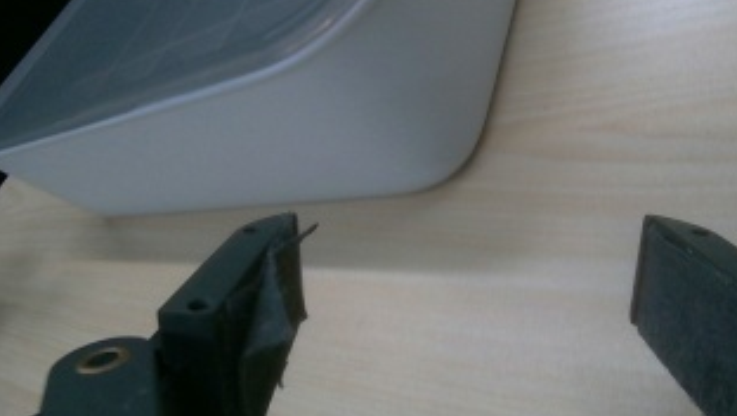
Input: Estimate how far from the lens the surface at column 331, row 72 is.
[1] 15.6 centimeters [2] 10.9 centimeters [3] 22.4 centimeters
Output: 1
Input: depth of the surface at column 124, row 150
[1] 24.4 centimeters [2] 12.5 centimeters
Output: 1
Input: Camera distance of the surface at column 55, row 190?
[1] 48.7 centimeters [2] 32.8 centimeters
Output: 2
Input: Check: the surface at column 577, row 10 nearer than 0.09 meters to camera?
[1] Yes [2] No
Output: 2
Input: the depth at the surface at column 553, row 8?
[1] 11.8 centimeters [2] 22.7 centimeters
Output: 2
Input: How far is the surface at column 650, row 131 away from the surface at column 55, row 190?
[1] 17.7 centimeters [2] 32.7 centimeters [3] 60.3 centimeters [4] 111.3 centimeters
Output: 2
